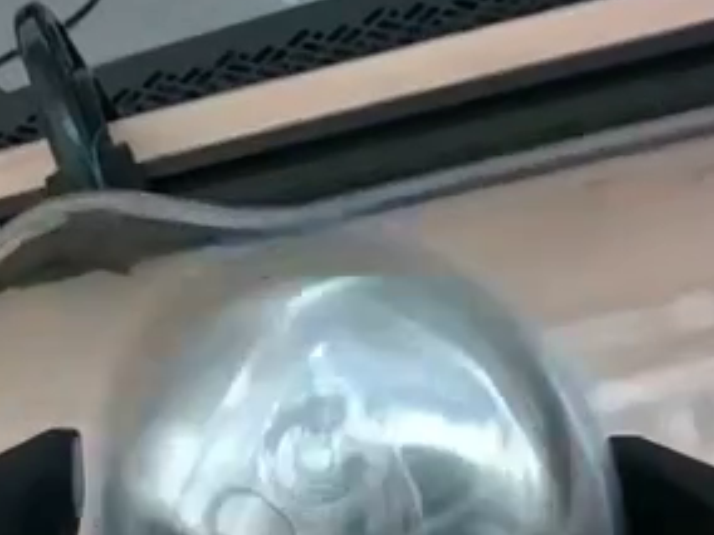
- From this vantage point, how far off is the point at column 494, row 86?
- 9.2in
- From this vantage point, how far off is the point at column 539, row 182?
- 9.3in
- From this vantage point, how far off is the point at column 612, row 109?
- 9.2in
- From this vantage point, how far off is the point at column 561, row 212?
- 9.2in
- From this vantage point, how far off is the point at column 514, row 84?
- 9.2in
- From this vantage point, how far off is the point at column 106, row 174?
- 8.5in
